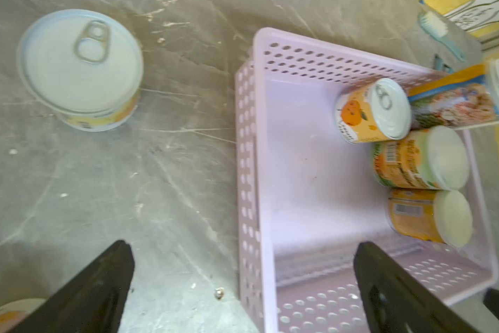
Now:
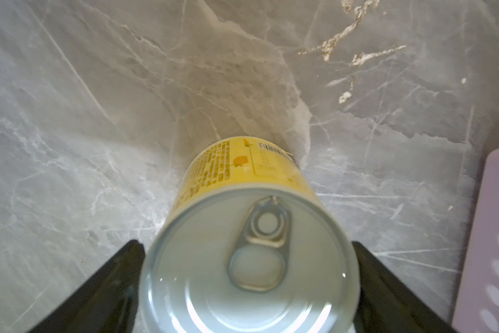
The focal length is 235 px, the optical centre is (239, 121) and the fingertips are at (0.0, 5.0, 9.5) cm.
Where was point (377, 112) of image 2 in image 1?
[179, 50]
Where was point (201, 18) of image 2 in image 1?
out of view
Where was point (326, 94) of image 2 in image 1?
[151, 37]
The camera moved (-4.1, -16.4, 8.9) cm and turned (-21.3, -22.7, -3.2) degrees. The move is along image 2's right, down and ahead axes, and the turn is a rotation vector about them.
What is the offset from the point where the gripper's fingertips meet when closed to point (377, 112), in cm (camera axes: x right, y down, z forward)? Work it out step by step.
Same point in image 1: (179, 50)
Lens distortion: small
With the camera's turn undone = (179, 50) rotated by (21.3, 22.7, 3.2) degrees = (280, -63)
Parallax in y = -63 − 112 = -175 px
Pixels from centre = -63 − 121 = -184 px
Depth = (focal length × move down − pixels from centre × move ahead) ÷ parallax = (235 × (-16.4) − (-184) × 8.9) ÷ (-175) = (-3854 − (-1637.6)) ÷ (-175) = -2216.4 ÷ (-175) = 12.7 cm
Right of the camera = (x − centre x) × depth ÷ focal length = (377 − 239) × 12.7 ÷ 235 = 7.5 cm
Down from the camera = (y − centre y) × depth ÷ focal length = (112 − 121) × 12.7 ÷ 235 = -0.5 cm
From the fingertips = (right, down, depth) − fingertips = (7.5, -0.5, 12.7) − (0.0, 5.0, 9.5) = (7.5, -5.5, 3.2) cm
Would closing now pinch that exact spot? no
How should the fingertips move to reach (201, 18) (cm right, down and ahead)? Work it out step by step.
Same point in image 1: out of view, so can't triangulate
Depth by eye ≈ 12.3 cm
Right of the camera ≈ -2.0 cm
Down from the camera ≈ -5.0 cm
From the fingertips = (right, down, depth) − fingertips = (-2.0, -5.0, 12.3) − (0.0, 5.0, 9.5) = (-2.0, -10.0, 2.8) cm
Would closing now pinch that exact spot? no
